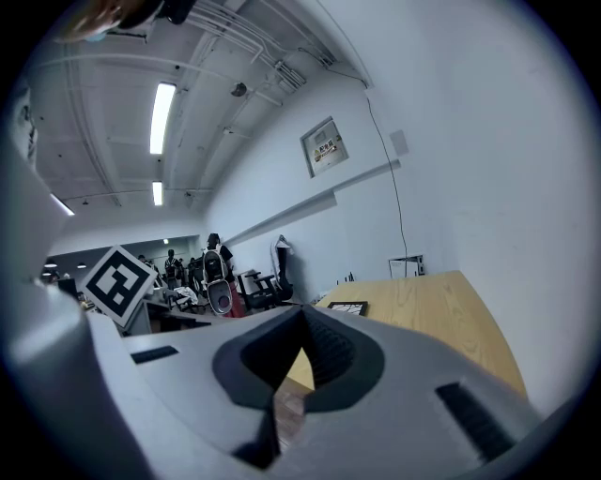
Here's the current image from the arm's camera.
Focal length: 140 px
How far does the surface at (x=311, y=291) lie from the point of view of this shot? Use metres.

1.83

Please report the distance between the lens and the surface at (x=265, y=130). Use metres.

1.86

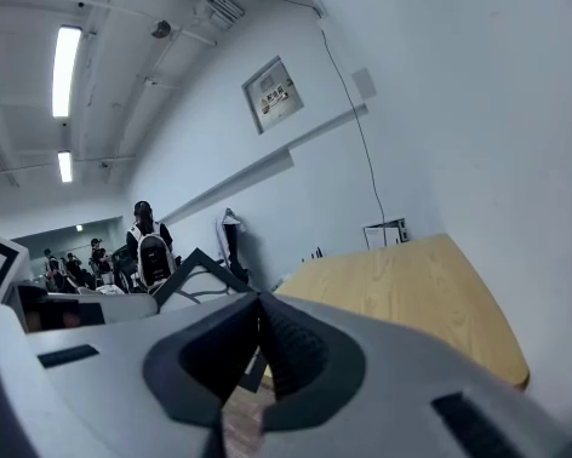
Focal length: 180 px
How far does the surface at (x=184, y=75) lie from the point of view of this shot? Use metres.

1.64

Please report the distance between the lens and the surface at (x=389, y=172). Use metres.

1.08

